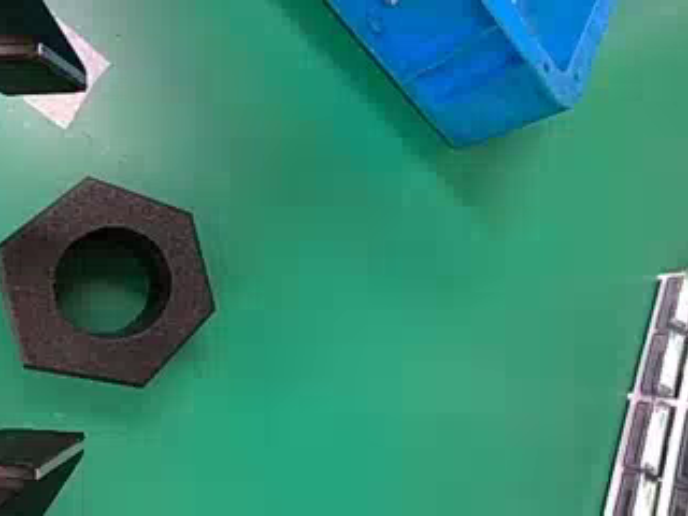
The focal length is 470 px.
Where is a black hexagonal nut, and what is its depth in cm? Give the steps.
Pixel: (99, 211)
Endpoints: (79, 185), (131, 385)
Size in pixels = √((131 - 79)² + (385 - 185)²) = 207 px
True size ≈ 9.1 cm
Depth = focal length × true size / size in pixels = 470 × 9.1 / 207 = 20.7 cm
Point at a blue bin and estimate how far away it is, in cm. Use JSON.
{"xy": [486, 59], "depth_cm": 31.1}
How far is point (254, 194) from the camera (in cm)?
29.9
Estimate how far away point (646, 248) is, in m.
0.552
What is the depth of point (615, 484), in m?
0.462
